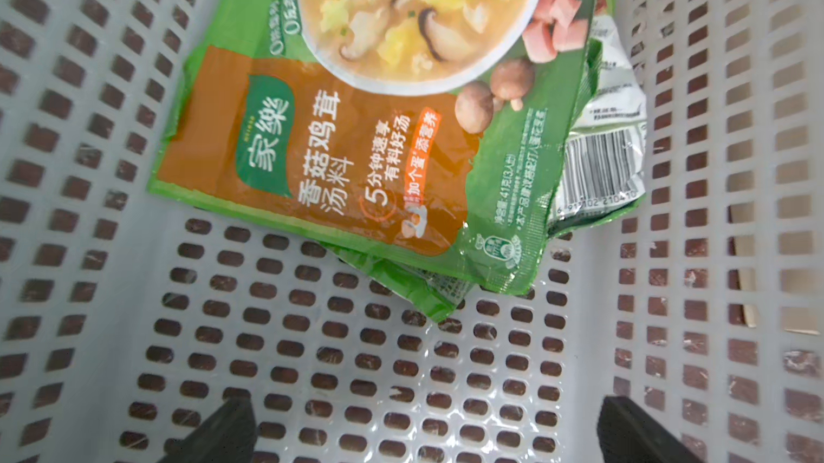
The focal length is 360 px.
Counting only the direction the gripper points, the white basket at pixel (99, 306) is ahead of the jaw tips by 40 millimetres.
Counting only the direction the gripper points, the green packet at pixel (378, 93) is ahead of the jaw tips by 78 millimetres.
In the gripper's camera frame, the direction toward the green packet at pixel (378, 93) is up.
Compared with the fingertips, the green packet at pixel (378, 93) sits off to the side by 18 millimetres to the left.
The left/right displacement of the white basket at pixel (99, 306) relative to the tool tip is 118 millimetres to the left.
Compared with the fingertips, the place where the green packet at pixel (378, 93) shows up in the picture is higher.
